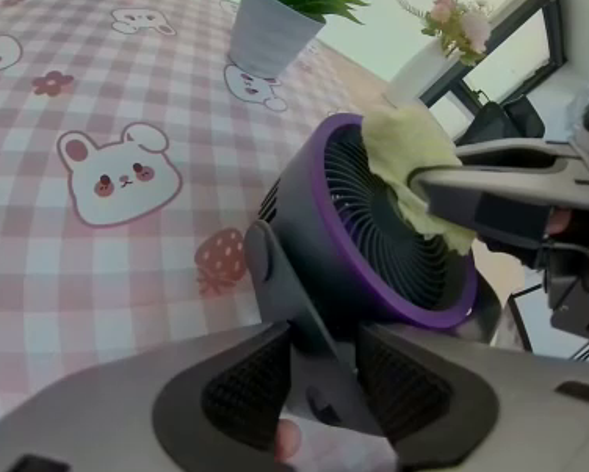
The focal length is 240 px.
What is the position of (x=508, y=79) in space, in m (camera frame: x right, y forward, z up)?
(1.567, 1.095, 1.128)

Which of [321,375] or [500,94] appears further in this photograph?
[500,94]

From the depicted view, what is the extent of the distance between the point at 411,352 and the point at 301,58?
46.1 centimetres

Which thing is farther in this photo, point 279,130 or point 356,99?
point 356,99

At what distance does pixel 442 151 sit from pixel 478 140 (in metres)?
1.536

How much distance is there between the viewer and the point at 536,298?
1722 millimetres

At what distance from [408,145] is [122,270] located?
6.90 inches

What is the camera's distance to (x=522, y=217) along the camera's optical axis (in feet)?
0.262

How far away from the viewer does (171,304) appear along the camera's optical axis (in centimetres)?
12.9

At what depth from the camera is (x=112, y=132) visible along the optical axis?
0.145 m

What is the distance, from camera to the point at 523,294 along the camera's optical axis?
5.962ft

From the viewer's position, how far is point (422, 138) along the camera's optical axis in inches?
4.40

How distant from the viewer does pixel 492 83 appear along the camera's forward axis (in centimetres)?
113.1

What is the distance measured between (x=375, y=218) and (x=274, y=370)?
0.104 metres

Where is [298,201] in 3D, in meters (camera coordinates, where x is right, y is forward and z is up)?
(0.002, 0.111, 0.016)

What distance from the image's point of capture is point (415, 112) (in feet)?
0.349

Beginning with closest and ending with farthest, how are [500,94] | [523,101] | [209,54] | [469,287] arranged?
[469,287]
[209,54]
[523,101]
[500,94]

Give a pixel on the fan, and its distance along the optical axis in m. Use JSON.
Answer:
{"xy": [372, 236], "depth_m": 0.140}
